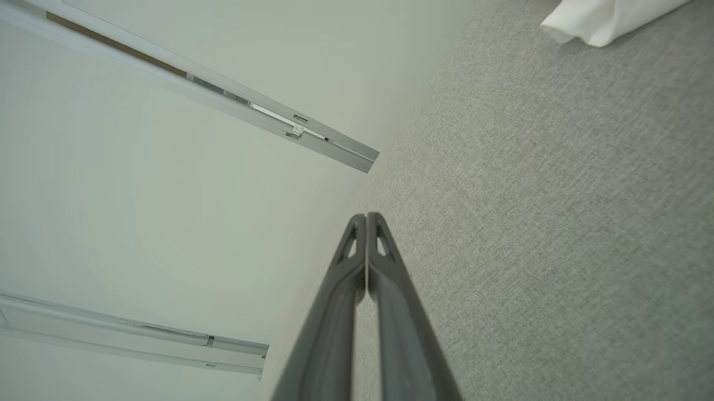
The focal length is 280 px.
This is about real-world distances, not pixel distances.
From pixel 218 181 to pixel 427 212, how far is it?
2.229ft

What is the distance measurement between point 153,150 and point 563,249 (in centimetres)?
84.9

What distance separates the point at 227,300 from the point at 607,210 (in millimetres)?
1154

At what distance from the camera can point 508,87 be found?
0.735ft

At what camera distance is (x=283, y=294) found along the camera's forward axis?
3.487ft

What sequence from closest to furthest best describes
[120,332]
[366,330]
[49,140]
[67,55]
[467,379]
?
[467,379] < [366,330] < [67,55] < [49,140] < [120,332]

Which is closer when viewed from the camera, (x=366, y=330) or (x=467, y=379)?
(x=467, y=379)

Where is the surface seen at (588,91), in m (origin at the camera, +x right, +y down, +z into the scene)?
(0.141, -0.065, 0.163)

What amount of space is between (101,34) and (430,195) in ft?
2.461

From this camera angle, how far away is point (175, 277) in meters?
0.928

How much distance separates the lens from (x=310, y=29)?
1.973 feet

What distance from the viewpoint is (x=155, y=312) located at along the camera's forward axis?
39.85 inches

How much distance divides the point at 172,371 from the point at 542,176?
4.598ft

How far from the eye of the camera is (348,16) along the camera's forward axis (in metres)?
0.595

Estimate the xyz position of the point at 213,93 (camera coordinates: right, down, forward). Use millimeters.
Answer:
(-338, -248, 643)

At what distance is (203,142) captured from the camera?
701 mm

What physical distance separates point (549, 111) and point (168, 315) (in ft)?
4.268

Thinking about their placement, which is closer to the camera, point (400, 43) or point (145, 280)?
point (400, 43)

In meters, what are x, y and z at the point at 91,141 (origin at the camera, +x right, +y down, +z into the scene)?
(-0.657, -0.142, 0.656)

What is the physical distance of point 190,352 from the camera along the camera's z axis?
112.6cm

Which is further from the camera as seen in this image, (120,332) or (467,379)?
(120,332)

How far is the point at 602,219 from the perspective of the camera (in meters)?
0.135

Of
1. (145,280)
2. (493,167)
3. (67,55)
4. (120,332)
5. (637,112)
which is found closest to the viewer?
(637,112)
